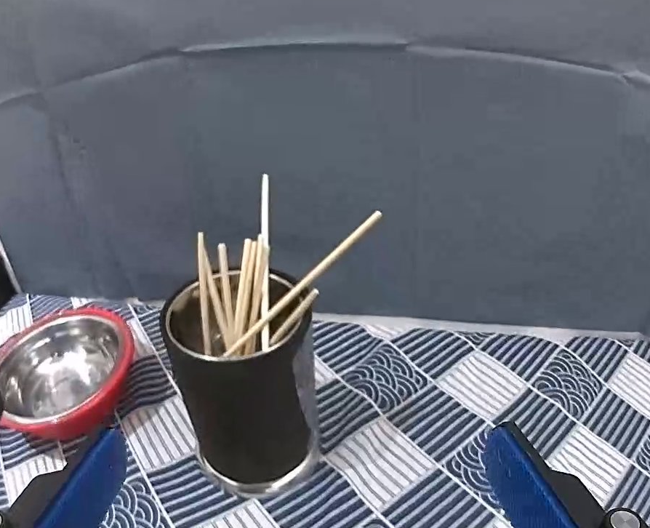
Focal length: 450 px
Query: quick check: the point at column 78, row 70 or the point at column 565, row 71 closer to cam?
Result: The point at column 565, row 71.
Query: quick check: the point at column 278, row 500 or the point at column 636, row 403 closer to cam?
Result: The point at column 278, row 500.
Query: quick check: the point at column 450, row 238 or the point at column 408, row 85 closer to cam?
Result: The point at column 408, row 85.
